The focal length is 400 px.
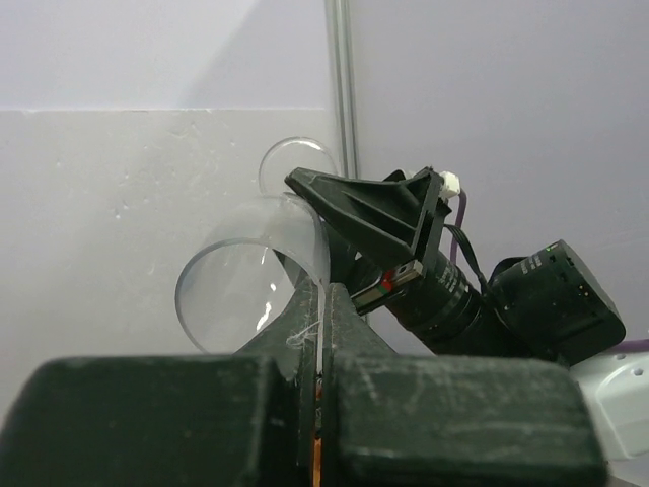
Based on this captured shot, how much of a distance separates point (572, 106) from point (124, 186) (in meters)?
0.61

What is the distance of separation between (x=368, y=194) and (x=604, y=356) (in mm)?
195

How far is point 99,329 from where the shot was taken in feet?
1.53

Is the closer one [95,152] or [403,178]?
[403,178]

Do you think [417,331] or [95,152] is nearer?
[417,331]

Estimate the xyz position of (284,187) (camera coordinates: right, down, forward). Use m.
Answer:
(-0.034, -0.049, 0.334)

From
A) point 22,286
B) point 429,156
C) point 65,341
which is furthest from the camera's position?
point 429,156

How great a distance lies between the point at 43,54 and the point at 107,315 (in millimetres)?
289

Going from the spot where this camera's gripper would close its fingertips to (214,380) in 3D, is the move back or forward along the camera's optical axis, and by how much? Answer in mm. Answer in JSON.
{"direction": "back", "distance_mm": 116}

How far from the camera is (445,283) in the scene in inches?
10.32

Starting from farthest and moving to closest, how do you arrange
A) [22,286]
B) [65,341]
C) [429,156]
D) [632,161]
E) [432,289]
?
1. [429,156]
2. [632,161]
3. [65,341]
4. [22,286]
5. [432,289]

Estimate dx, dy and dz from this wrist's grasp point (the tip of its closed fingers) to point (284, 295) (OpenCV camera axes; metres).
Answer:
(-0.016, 0.006, 0.033)

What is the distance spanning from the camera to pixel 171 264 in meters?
0.53

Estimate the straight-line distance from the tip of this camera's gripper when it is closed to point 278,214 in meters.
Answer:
0.05

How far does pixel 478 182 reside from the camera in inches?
25.75

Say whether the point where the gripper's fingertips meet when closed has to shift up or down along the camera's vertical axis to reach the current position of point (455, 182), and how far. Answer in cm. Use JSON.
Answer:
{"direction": "up", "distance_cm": 6.5}

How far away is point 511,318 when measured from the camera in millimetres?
260

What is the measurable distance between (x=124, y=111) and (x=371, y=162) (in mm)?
449

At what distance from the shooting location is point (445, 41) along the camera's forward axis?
0.64 m

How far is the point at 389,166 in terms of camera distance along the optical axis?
2.458 ft

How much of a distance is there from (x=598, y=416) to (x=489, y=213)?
1.464 feet

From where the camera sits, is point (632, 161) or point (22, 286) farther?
point (632, 161)

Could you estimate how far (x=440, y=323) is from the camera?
267mm

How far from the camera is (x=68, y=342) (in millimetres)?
441

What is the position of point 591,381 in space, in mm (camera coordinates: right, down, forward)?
(175, 90, 258)

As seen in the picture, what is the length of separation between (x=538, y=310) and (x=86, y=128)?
0.47m

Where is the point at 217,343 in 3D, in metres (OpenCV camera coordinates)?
(-0.044, 0.040, 0.162)
